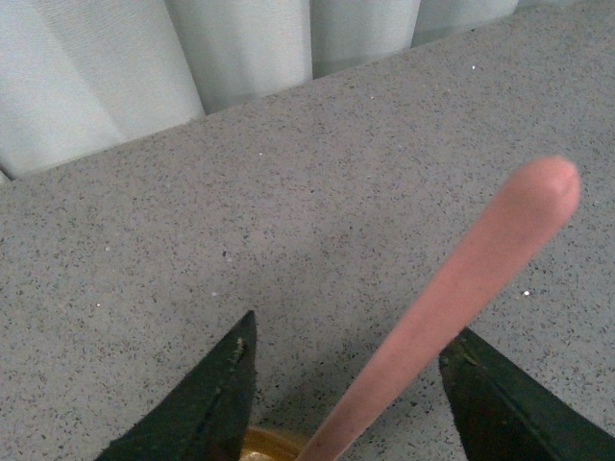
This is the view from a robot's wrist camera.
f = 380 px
The estimated depth of the point at [331, 37] from the camera is 38.1 cm.
The point at [352, 329] has a depth from the camera of 24.2 cm.
The point at [32, 99] sits 27.1 cm from the camera.
In the real scene, the point at [155, 425] and the point at [280, 285] are separated by 19.5 cm, point to point.
The distance separating the point at [32, 99] and the point at [378, 53] is roughly 30.6 cm.
Depth-wise, of the point at [155, 425] and the point at [378, 53], the nearer is the point at [155, 425].
Straight-line distance, the point at [331, 37] to the point at [166, 265]: 27.6 cm.
